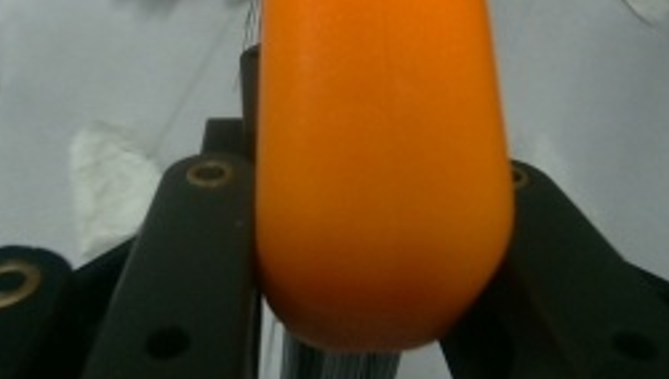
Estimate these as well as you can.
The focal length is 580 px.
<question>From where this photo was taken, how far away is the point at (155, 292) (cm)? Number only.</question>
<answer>6.1</answer>
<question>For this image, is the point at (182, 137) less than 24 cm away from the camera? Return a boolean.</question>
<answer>True</answer>
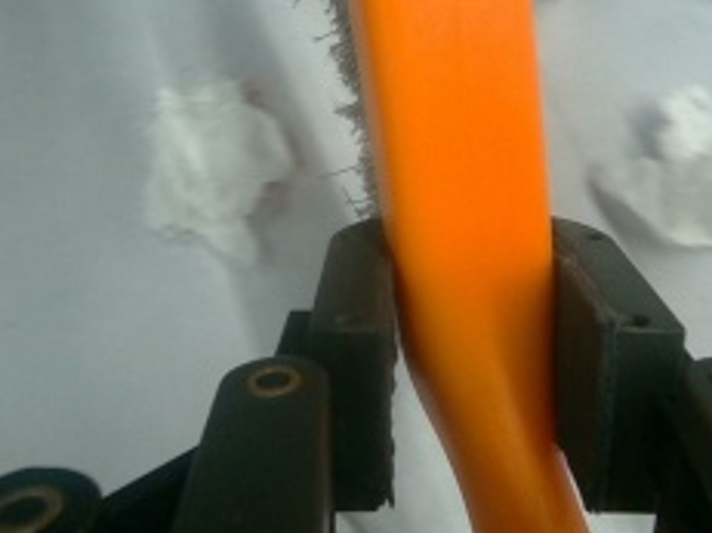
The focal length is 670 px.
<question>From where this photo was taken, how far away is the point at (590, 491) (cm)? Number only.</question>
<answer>7.9</answer>
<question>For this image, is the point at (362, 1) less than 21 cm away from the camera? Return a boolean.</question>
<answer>True</answer>
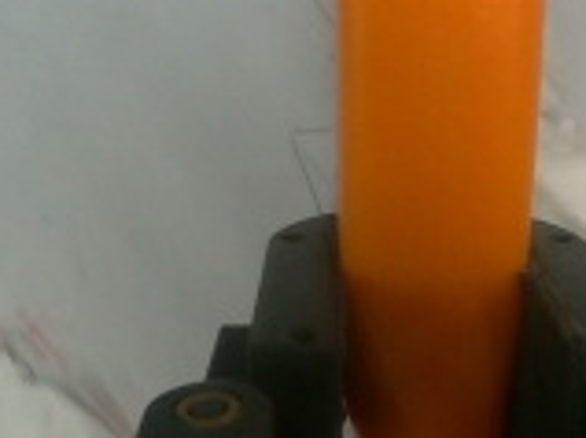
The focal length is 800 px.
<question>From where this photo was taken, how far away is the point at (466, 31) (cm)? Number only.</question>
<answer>8.3</answer>
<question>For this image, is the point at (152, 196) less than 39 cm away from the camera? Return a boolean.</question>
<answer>True</answer>
